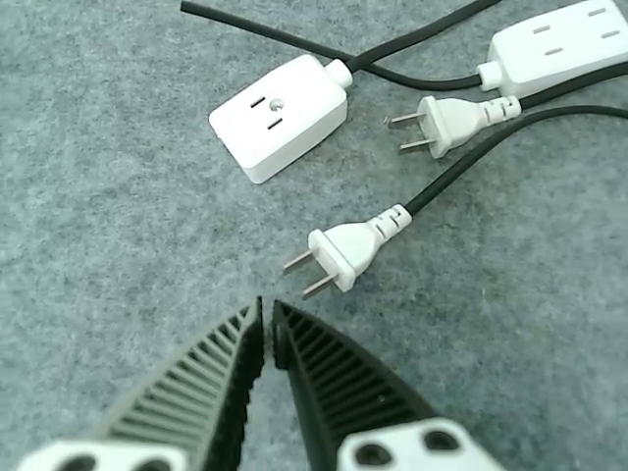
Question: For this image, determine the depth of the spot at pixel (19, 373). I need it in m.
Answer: The camera is 0.14 meters from the spot at pixel (19, 373).

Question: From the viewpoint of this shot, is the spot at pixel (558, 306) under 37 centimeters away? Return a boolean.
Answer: true

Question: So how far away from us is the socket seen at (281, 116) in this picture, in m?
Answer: 0.15 meters, roughly.

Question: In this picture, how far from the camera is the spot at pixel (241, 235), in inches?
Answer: The spot at pixel (241, 235) sits about 6 inches away.

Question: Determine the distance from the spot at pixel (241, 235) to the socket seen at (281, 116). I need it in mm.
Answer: Close to 42 millimeters.

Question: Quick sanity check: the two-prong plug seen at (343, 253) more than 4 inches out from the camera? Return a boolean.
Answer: true

